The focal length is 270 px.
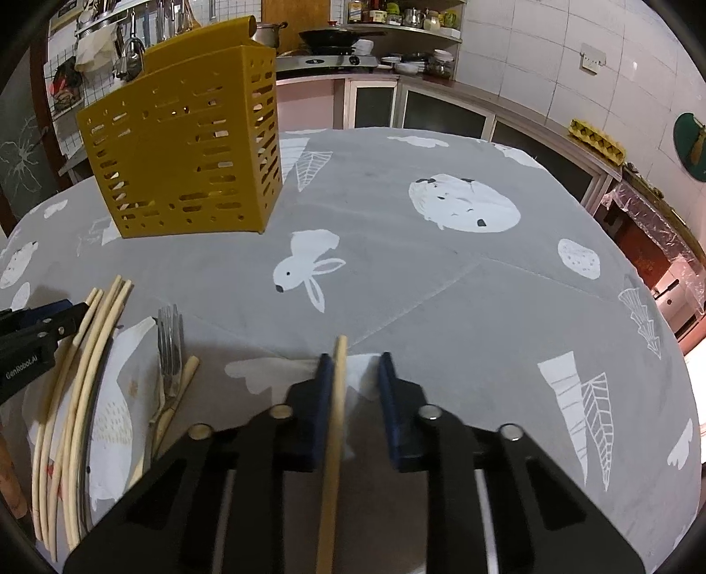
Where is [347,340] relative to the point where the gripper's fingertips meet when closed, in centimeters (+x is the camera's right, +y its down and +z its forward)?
(-0.4, -1.1, 0.6)

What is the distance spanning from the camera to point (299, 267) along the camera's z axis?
0.540ft

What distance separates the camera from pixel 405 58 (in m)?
1.325

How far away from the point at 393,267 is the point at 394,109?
1415mm

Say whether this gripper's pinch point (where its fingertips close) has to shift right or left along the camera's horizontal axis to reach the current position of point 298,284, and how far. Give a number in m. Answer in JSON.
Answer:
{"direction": "left", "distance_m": 0.034}

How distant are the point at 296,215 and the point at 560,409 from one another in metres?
0.221

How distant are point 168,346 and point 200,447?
9.0 centimetres

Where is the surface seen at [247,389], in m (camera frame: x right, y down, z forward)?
(-0.051, 0.047, 0.116)

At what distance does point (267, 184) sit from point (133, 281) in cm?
12.5

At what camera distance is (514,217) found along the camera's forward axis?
0.221m

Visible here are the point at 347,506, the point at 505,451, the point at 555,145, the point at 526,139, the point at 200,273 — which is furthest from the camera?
the point at 526,139

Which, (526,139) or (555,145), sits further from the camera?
(526,139)

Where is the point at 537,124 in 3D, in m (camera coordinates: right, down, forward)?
(0.685, -0.616, 0.699)

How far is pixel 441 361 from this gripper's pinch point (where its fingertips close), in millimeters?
43

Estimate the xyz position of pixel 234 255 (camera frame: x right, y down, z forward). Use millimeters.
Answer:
(-80, -23, 170)

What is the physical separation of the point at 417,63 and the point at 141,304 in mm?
1938

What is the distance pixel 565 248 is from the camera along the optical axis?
20.1 cm

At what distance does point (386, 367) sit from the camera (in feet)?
0.369

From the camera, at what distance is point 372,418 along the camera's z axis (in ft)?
0.365

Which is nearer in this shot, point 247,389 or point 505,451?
point 505,451

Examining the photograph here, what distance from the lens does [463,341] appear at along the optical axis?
137mm

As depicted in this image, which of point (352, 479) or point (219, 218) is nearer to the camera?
point (352, 479)

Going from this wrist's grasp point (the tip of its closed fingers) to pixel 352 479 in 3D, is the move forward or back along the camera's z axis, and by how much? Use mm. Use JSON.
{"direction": "back", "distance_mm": 36}

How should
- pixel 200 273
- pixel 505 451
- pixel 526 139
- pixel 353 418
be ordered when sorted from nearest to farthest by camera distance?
pixel 505 451, pixel 353 418, pixel 200 273, pixel 526 139

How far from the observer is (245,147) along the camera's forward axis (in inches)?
5.56

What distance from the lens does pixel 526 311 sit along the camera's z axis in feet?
0.499

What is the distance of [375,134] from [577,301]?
299mm
